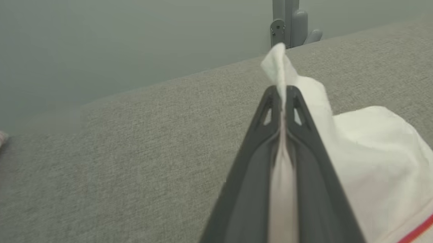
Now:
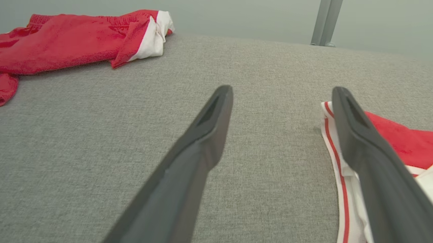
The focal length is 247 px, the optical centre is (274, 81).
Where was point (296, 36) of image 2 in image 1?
[251, 16]
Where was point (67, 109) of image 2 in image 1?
out of view
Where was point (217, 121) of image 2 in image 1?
moved
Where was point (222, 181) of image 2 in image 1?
out of view
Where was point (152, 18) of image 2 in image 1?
out of view
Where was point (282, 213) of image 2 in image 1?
out of view
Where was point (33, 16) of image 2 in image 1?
out of view
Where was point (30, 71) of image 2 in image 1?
out of view
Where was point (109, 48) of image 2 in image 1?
out of view
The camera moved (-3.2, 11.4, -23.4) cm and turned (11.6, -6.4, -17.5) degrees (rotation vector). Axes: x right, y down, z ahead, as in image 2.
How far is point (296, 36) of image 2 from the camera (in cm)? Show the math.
Match in image 1: (251, 16)
Lens distortion: small
With the camera's turn undone = (251, 16) rotated by (-11.6, 6.4, 17.5) degrees = (291, 67)
Parallax in y = 67 − 36 = 31 px
Pixels from centre = 67 − 81 = -14 px
Depth = (focal length × move down − pixels from centre × move ahead) ÷ parallax = (247 × 11.4 − (-14) × (-23.4)) ÷ 31 = (2815.8 − 327.6) ÷ 31 = 2488.2 ÷ 31 = 80.3 cm
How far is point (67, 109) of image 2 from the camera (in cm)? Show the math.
Match in image 1: out of view, so can't triangulate
Depth by eye ≈ 24.1 cm
